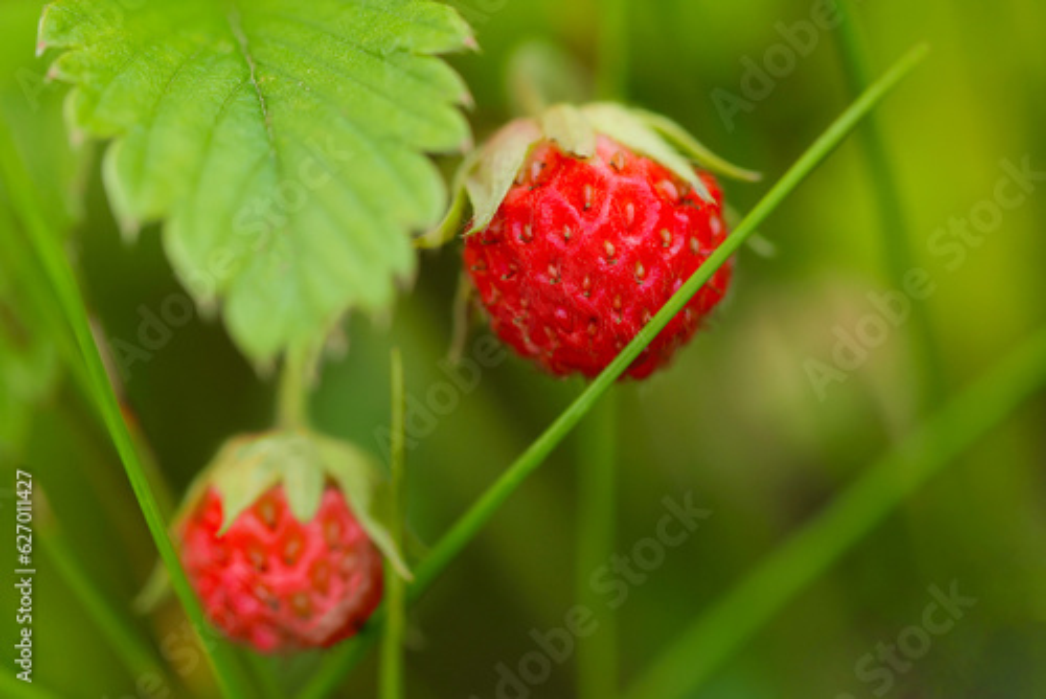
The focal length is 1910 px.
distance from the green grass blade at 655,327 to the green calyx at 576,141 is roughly one centimetre
